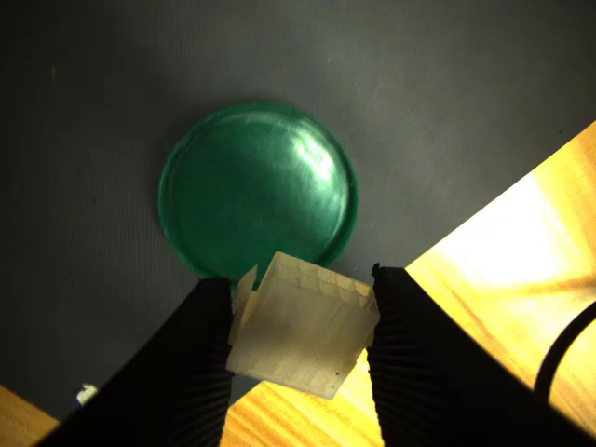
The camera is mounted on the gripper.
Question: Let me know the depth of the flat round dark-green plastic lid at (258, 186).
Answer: Roughly 7.7 in.

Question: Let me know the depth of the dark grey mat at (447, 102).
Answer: Roughly 7.8 in.

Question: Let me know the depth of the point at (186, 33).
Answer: Roughly 7.0 in.

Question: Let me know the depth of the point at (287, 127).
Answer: Roughly 7.5 in.

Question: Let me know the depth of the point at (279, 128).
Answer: Roughly 7.5 in.

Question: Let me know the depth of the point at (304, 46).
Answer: Roughly 7.2 in.

